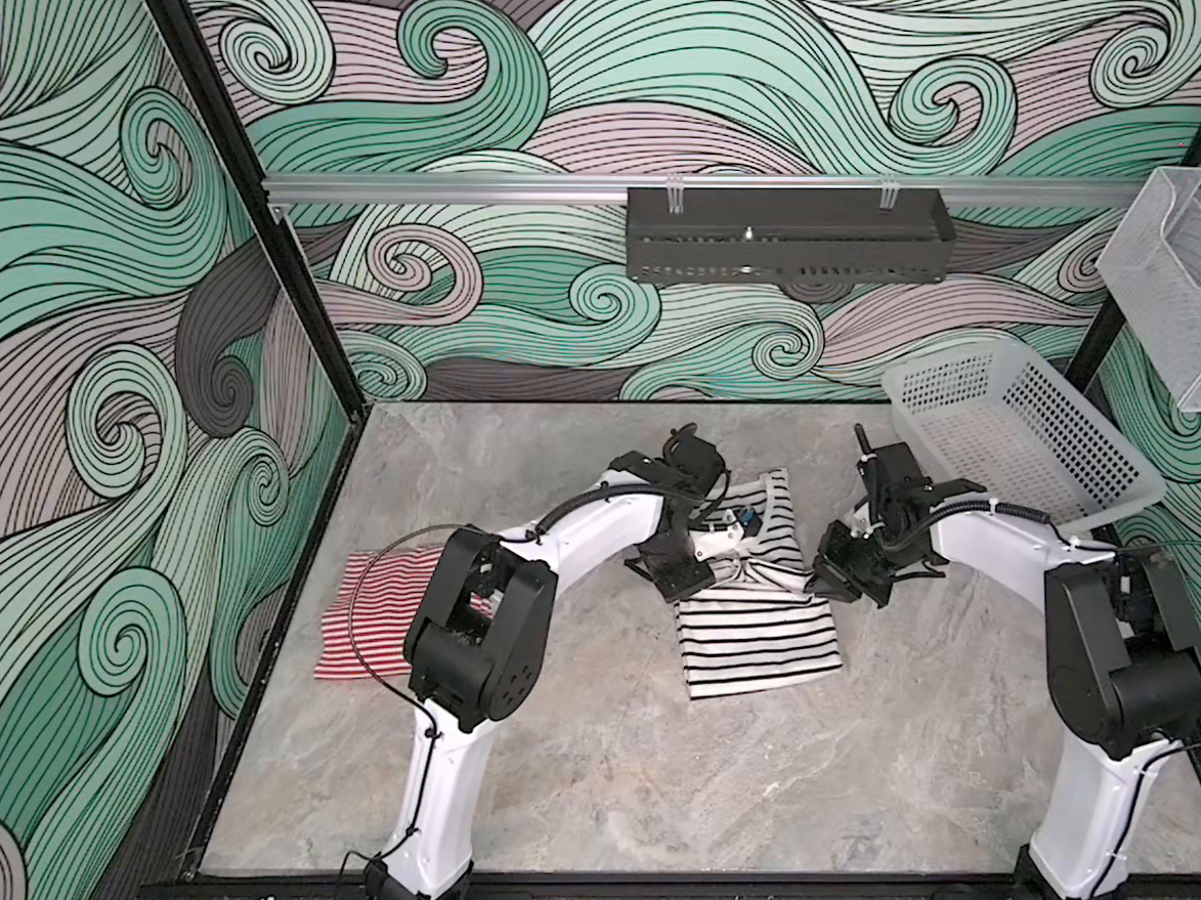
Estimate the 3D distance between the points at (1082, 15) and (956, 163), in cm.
19.4
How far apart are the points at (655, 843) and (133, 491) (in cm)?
66.7
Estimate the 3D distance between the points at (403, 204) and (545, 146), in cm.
21.8
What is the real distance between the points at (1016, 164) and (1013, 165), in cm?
0.4
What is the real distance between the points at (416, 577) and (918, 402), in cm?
80.0
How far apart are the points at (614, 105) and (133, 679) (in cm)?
83.7
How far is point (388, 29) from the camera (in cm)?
83.3
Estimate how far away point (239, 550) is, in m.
0.963
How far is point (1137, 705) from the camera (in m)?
0.511
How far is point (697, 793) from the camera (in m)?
0.845
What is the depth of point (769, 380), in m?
1.246
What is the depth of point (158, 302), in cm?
81.1
